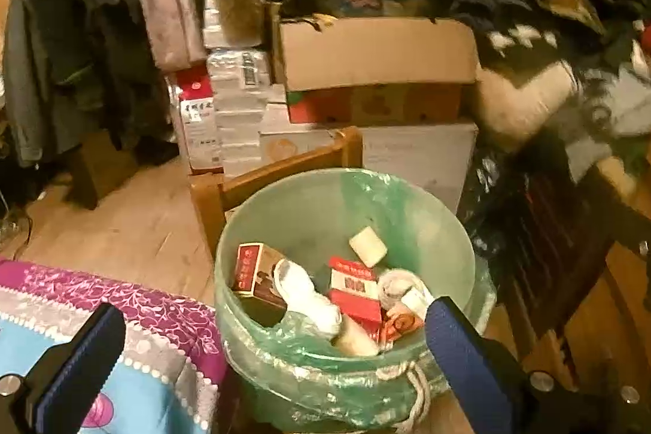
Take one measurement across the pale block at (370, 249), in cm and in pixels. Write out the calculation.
True size ~ 4.4 cm
Opposite edges: (357, 233), (380, 262)
Size in the image = sqrt((380 - 357)**2 + (262 - 233)**2) = 37 px
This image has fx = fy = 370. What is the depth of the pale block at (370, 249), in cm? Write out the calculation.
Depth = focal length * true size / size in the image = 370 * 4.4 / 37 = 44.0 cm
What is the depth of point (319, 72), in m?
0.639
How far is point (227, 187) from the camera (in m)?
0.452
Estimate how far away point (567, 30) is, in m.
0.489
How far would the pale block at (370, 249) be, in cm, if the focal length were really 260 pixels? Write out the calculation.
Depth = focal length * true size / size in the image = 260 * 4.4 / 37 = 30.9 cm
